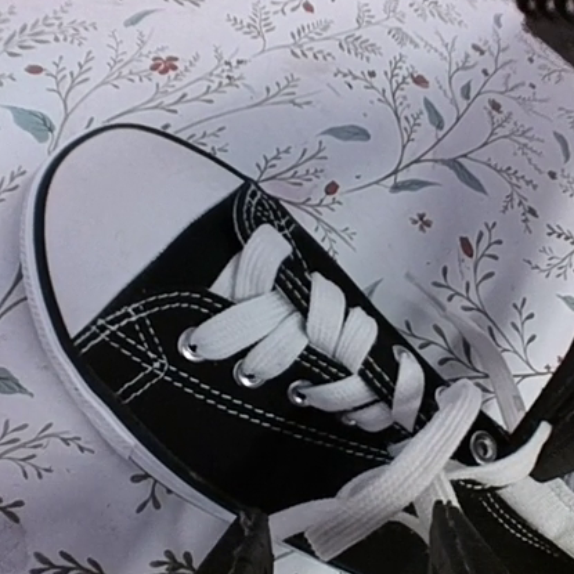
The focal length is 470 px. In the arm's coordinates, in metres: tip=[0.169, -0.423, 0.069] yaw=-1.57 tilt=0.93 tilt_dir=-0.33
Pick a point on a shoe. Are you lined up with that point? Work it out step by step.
Shoe: pixel (188, 378)
Going straight down, the gripper lands at: (352, 527)
Error right in the image ≈ -0.035 m
Error up in the image ≈ 0.036 m
Image right, in the arm's axes = (cos(yaw), sin(yaw)) = (cos(-1.57), sin(-1.57)) = (0.001, -1.000)
Image up, in the arm's axes = (-sin(yaw), cos(yaw)) = (1.000, 0.001)
Move = error right × image right + error up × image up = -0.035 × (0.001, -1.000) + 0.036 × (1.000, 0.001) = (0.036, 0.035) m
Goal = tip + move = (0.169, -0.423) + (0.036, 0.035) = (0.205, -0.388) m
Length of the move = √(0.036² + 0.035²) = 0.050 m
Lined up (within 0.02 m)? 0.050 ≥ 0.02, so no
